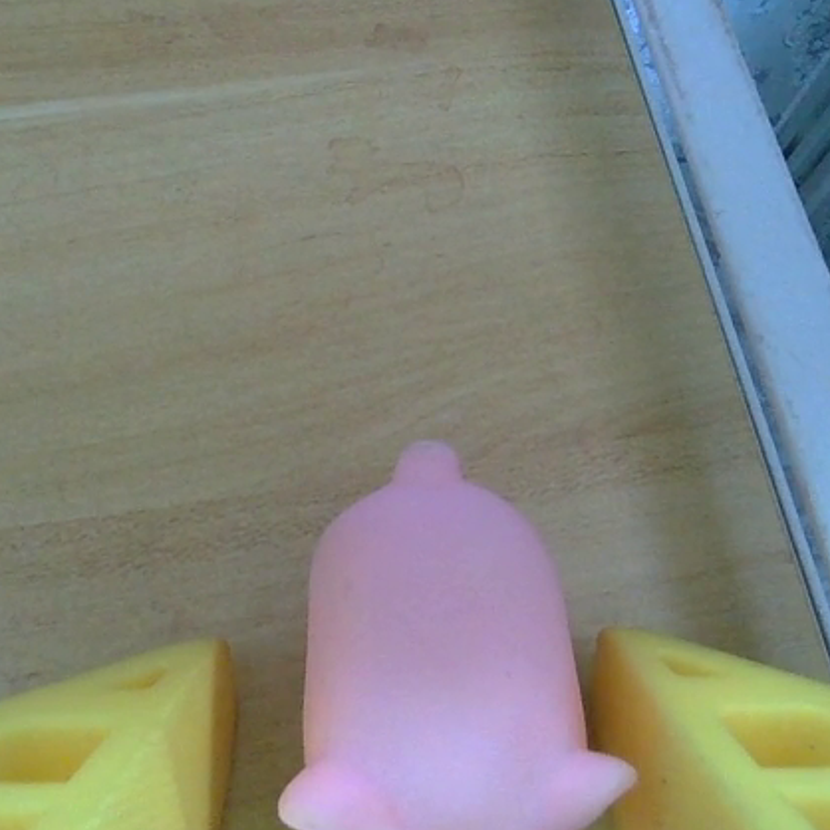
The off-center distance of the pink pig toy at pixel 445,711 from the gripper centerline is 3 mm to the right.
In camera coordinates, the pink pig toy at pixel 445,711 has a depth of 73 mm.
